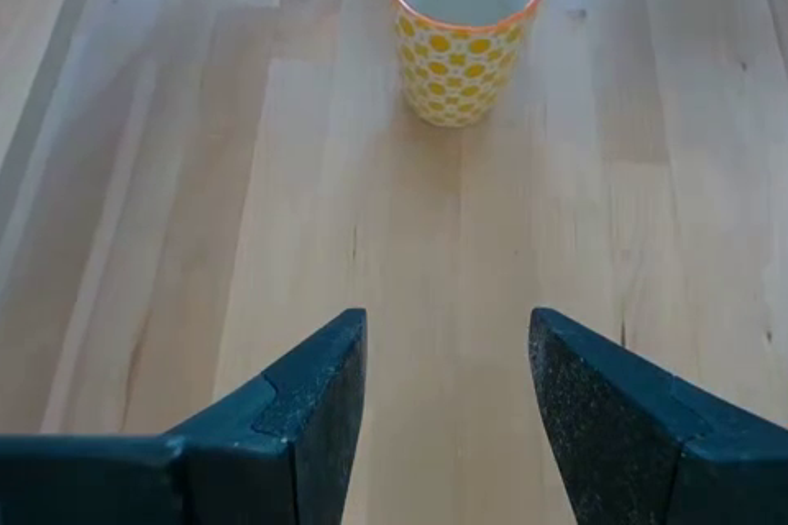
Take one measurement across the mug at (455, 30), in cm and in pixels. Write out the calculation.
Physical size ≈ 7.2 cm
Endpoints: (396, 30), (527, 30)
Size in pixels = 527 - 396 = 131 px
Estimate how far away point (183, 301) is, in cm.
32.5
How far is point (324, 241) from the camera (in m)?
0.338
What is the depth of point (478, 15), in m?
0.342
